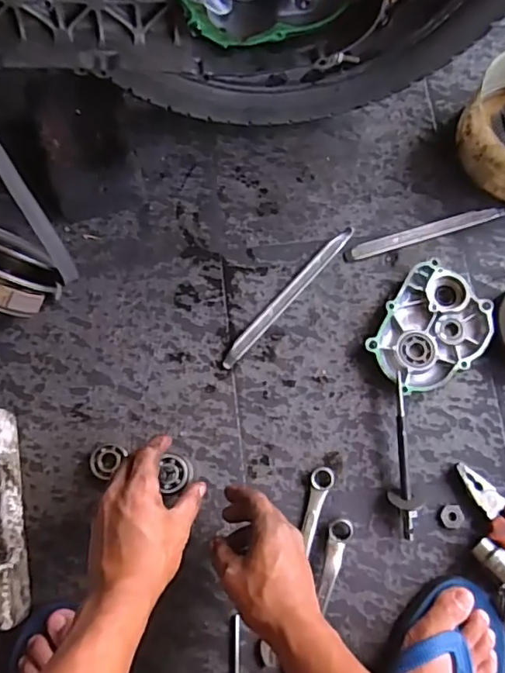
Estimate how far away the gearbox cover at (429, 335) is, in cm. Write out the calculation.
Endpoints: (466, 279), (392, 381)
Physical size: about 14.7 cm
Size in the image = sqrt((466 - 392)^2 + (381 - 279)^2) = 126 px
Focal length: about 550 px
Depth = focal length * physical size / size in the image = 550 * 14.7 / 126 = 64.2 cm
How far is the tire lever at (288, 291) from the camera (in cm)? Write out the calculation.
Endpoints: (351, 227), (222, 366)
Physical size: about 22.6 cm
Size in the image = sqrt((351 - 222)^2 + (366 - 227)^2) = 190 px
Depth = focal length * physical size / size in the image = 550 * 22.6 / 190 = 65.4 cm
